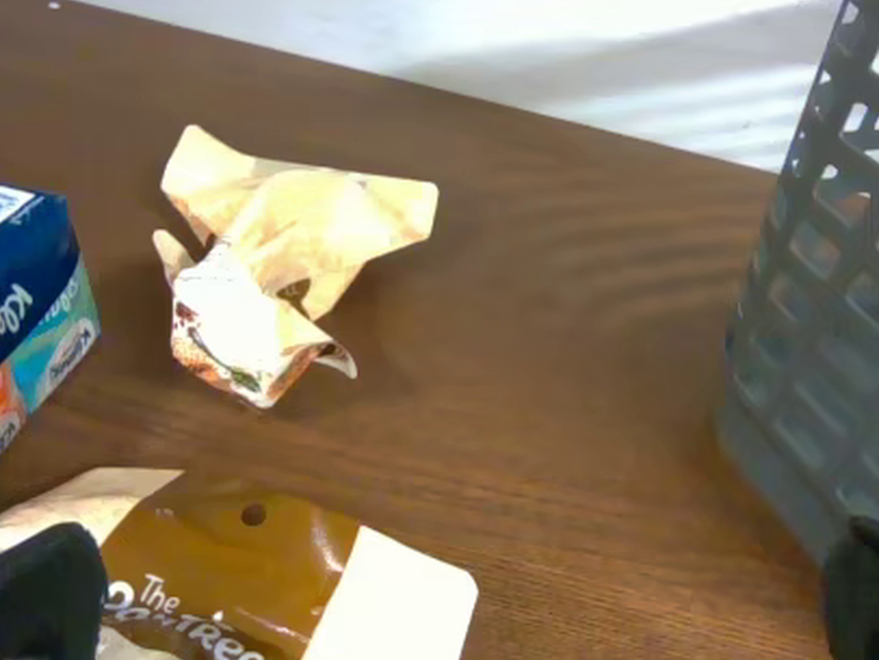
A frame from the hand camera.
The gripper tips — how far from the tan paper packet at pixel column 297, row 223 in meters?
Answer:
0.266
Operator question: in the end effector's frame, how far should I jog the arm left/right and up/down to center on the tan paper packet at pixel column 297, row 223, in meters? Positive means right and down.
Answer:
(-0.089, 0.037)
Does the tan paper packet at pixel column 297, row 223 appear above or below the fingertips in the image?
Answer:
above
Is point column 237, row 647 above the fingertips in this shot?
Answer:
no
